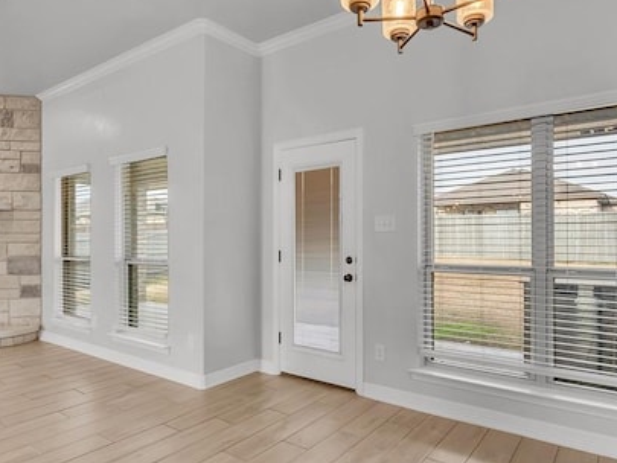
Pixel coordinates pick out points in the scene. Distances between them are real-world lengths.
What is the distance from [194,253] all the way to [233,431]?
154 centimetres

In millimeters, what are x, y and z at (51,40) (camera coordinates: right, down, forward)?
(-2262, -1678, 4067)

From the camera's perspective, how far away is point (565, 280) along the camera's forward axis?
8.38ft

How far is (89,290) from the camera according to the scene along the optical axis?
4.87m

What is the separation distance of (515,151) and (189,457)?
2.68 meters

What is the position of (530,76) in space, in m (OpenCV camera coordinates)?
(1.36, -0.94, 2.68)

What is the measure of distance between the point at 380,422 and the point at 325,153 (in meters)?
2.10

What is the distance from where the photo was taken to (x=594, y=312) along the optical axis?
8.04ft

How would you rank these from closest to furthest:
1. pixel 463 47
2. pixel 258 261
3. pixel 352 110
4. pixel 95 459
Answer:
pixel 95 459 < pixel 463 47 < pixel 352 110 < pixel 258 261

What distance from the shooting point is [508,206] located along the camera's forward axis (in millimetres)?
2767

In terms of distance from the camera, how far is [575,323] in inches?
99.0

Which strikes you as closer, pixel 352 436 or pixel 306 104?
pixel 352 436

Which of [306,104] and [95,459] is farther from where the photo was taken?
[306,104]

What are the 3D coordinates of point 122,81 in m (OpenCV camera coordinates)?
(-1.80, -1.45, 4.43)

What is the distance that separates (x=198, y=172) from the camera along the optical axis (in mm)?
3722

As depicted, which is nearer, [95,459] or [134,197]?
[95,459]

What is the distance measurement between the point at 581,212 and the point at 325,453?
2037 millimetres

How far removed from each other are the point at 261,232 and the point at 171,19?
1885mm

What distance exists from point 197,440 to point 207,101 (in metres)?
2.58

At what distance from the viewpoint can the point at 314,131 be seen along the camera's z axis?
146 inches

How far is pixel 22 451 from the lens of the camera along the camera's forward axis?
8.38 feet

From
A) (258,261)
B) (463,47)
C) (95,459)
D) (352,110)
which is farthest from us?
(258,261)

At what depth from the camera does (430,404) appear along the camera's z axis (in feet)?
9.75
